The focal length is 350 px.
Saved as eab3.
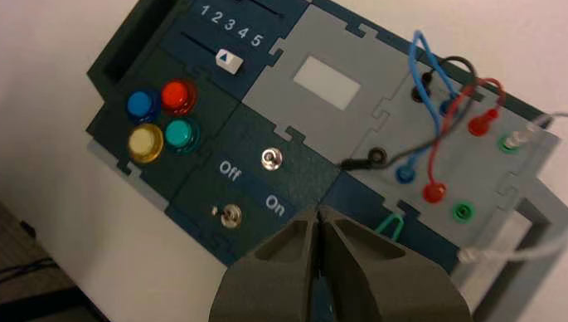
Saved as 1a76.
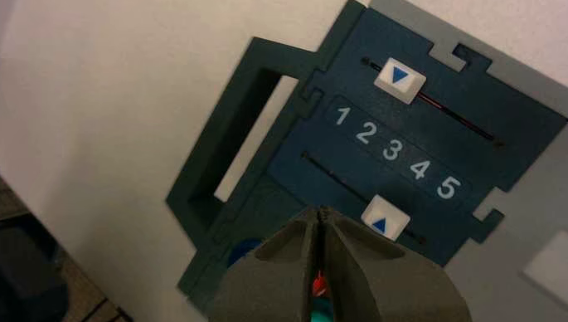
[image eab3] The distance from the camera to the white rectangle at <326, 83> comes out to 10.7 in.
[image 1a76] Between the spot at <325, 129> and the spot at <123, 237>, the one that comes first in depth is the spot at <325, 129>.
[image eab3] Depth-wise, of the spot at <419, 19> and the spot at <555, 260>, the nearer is the spot at <555, 260>.
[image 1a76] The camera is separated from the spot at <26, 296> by 10.2 in.
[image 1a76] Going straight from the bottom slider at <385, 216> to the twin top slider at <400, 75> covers 2.5 in.
